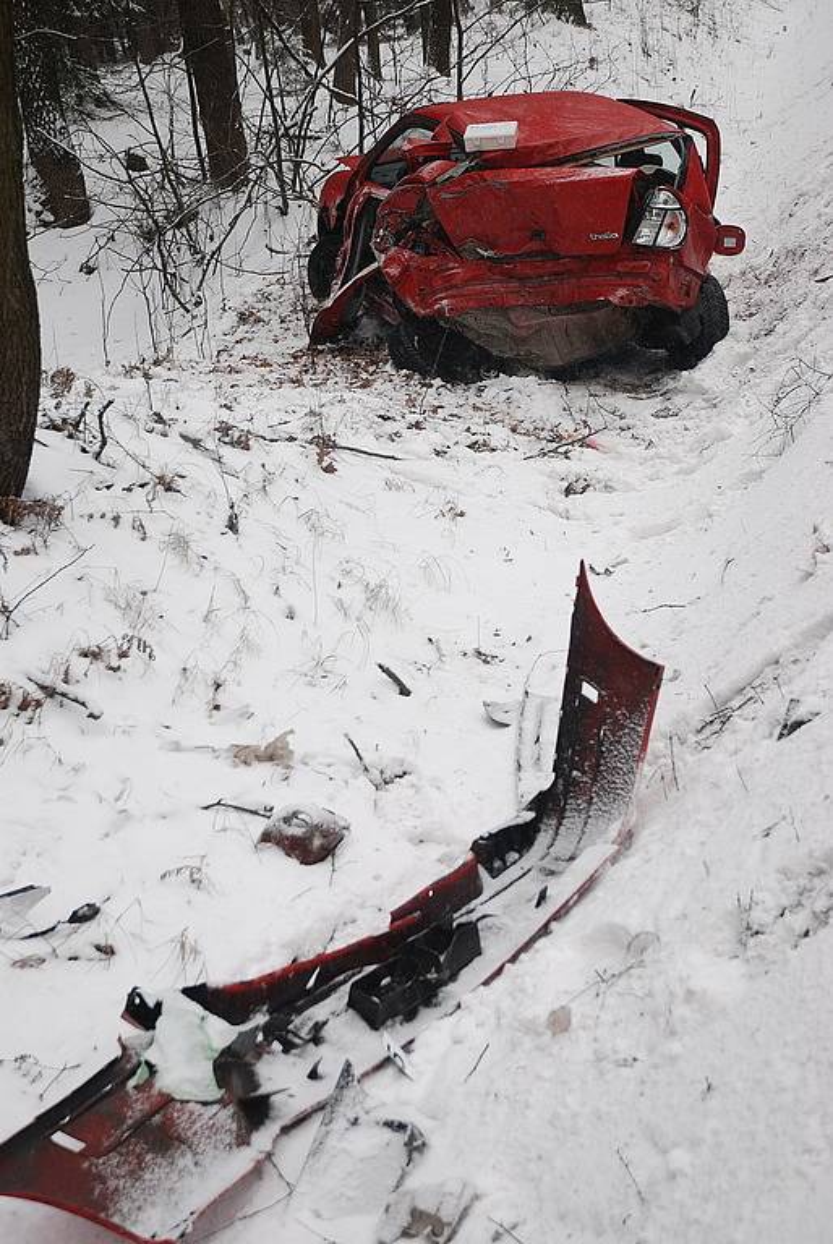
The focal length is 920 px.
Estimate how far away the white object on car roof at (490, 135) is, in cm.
598.0
